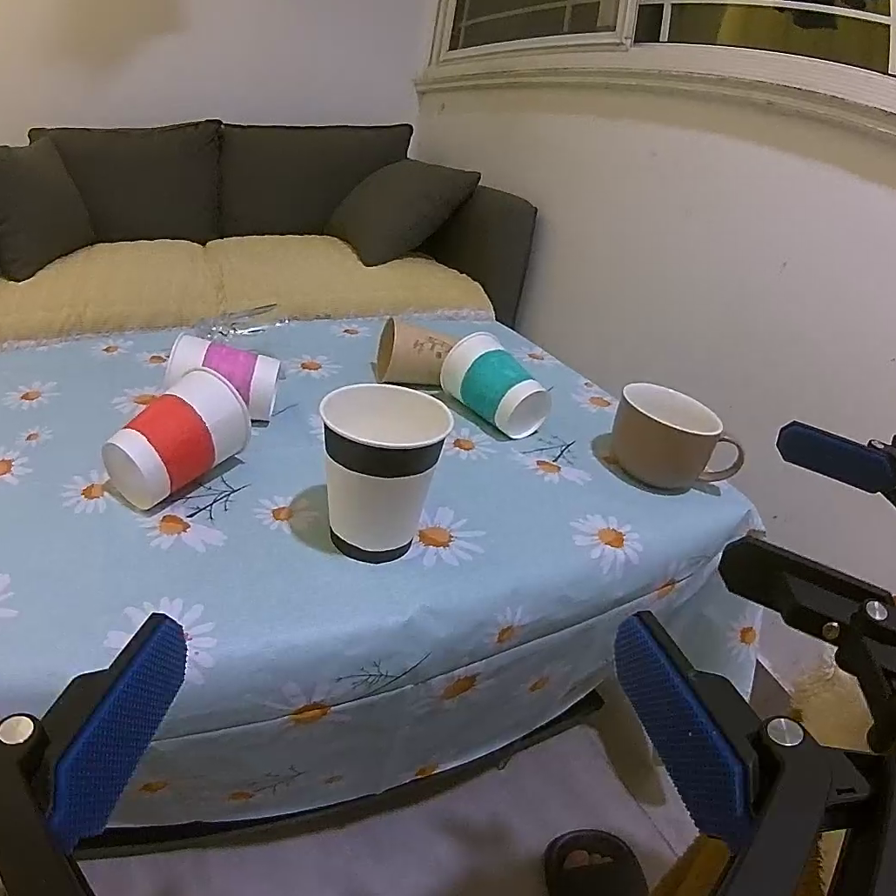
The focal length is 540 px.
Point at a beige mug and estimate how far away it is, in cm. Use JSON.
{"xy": [667, 437], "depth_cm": 40.9}
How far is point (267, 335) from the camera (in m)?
0.638
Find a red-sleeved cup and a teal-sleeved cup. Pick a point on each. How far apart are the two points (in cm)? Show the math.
Red-sleeved cup: at (180, 451), depth ~ 32.9 cm
Teal-sleeved cup: at (495, 385), depth ~ 47.3 cm
Gap across the image ~ 23.6 cm
Depth gap = 47.3 - 32.9 = 14.4 cm
Total distance = sqrt(gap across the image**2 + depth gap**2) = sqrt(23.6**2 + 14.4**2) = 27.6 cm
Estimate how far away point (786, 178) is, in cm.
55.6
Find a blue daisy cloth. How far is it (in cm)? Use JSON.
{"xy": [10, 584], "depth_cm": 25.6}
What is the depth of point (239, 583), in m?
0.298
